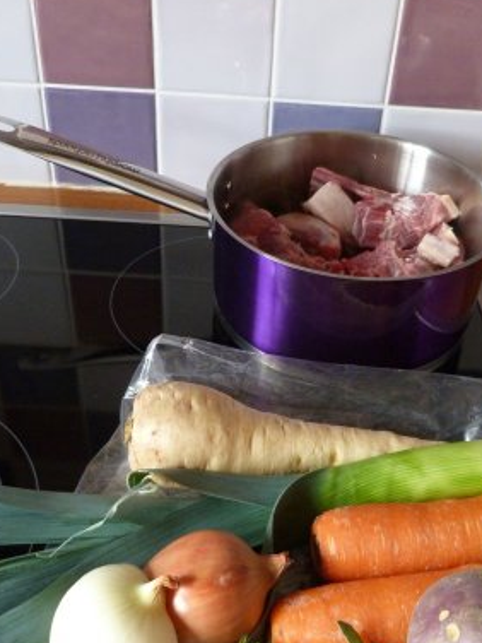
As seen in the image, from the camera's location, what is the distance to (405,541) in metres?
0.63

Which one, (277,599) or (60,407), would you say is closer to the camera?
(277,599)

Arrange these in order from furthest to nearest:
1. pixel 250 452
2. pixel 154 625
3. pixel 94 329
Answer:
pixel 94 329 > pixel 250 452 > pixel 154 625

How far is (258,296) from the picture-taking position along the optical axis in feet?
2.37

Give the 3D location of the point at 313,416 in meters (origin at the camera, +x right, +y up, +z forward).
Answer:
(0.07, -0.09, 0.75)

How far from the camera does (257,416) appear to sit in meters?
0.70

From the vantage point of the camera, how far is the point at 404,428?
74 cm

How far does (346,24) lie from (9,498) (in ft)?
1.92

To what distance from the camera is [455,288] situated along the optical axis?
2.28ft

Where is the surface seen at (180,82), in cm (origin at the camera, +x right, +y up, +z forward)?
(-7, 27, 89)

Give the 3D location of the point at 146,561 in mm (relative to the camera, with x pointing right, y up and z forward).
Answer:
(-71, -181, 596)

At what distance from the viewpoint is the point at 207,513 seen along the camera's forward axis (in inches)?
24.7

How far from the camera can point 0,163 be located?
0.98 meters

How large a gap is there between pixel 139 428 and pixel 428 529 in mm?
251

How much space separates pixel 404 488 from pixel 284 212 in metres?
0.35

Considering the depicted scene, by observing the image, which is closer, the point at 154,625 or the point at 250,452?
the point at 154,625

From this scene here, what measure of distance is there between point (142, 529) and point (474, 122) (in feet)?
1.97

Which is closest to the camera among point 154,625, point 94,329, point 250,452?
point 154,625

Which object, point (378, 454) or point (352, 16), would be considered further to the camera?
point (352, 16)

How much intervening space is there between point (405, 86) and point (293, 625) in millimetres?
594

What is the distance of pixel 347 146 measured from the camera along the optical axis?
85cm

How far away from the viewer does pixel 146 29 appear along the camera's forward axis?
0.86 m

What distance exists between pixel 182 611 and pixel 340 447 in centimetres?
22
